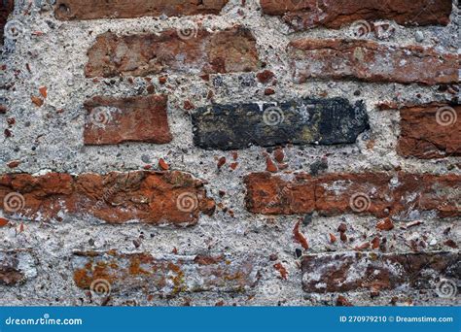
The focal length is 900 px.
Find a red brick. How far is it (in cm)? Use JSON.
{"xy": [163, 272], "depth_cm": 117.0}
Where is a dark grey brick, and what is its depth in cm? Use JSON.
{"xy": [278, 123], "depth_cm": 118.0}
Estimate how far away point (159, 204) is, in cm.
117.4
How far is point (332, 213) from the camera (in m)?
1.174
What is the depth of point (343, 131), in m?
1.179
